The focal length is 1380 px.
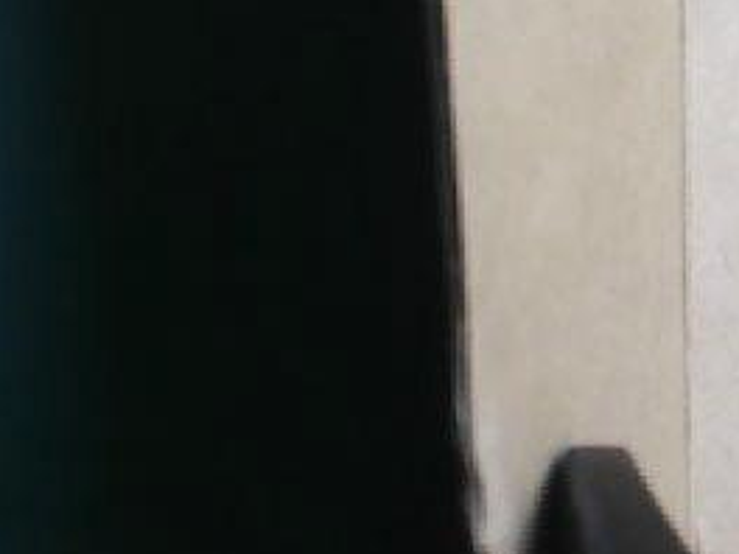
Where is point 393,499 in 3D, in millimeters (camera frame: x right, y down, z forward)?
(3, 26, 162)

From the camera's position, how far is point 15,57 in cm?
13.5

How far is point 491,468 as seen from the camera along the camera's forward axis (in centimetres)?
10.3

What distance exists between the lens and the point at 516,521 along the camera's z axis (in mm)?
106

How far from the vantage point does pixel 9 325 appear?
0.458ft

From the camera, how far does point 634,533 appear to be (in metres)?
0.099

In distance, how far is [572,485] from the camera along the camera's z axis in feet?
0.352

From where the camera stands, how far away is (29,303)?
0.140m

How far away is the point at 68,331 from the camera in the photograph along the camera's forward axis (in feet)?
0.471

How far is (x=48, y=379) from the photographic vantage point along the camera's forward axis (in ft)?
0.470
